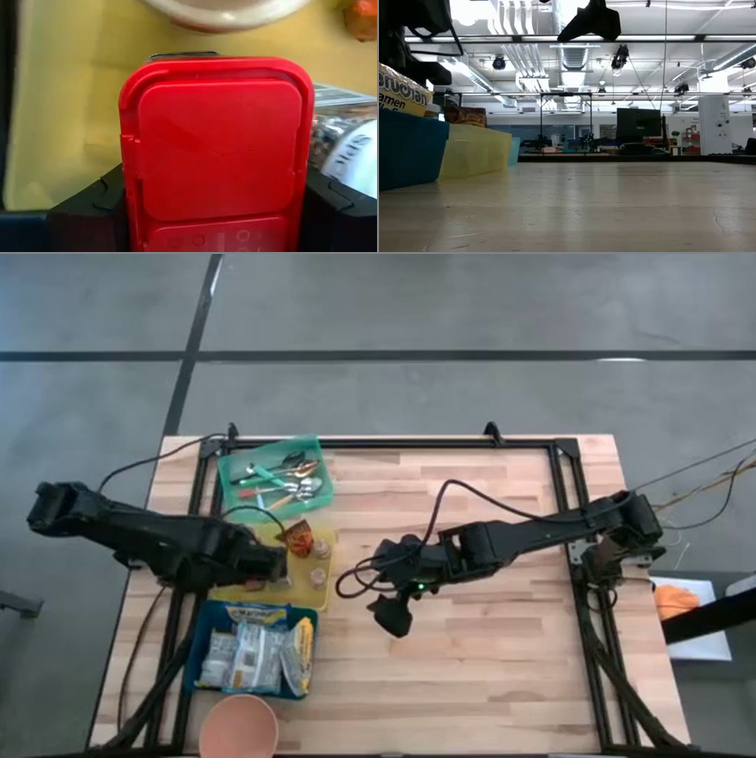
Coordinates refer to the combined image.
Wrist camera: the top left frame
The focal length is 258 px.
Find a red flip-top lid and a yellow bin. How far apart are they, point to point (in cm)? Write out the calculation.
Red flip-top lid: pixel (214, 141), depth ≈ 6.2 cm
Yellow bin: pixel (64, 85), depth ≈ 17.1 cm
Gap in the image plane ≈ 9.0 cm
Depth gap = 17.1 − 6.2 = 10.9 cm
Distance = √(gap in the image plane² + depth gap²) = √(9.0² + 10.9²) = 14.1 cm
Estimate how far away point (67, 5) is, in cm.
15.8
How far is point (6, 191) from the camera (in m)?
0.168
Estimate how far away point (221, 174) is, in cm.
6.4
